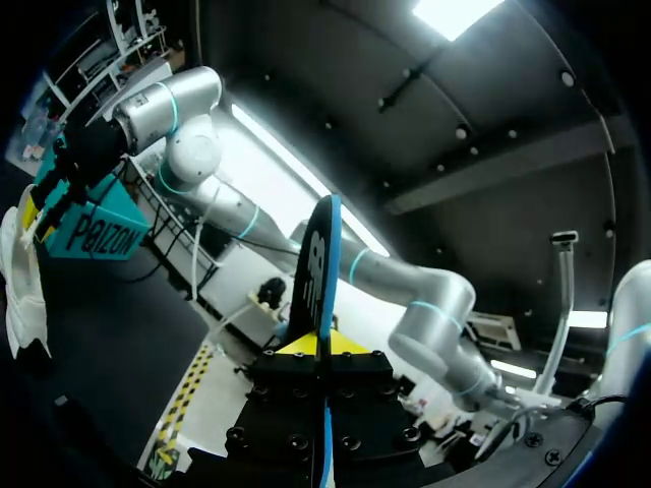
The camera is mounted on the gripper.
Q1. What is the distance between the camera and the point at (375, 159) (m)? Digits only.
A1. 2.97

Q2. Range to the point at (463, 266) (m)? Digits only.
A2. 3.23

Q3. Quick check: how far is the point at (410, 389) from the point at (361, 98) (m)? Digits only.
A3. 4.95

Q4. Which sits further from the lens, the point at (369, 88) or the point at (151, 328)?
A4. point at (369, 88)

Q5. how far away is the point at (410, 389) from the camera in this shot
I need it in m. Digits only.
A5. 3.29

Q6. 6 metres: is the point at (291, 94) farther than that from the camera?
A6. No

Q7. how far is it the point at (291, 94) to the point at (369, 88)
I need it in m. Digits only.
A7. 1.54

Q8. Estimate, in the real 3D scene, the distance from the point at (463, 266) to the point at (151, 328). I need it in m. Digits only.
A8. 4.04

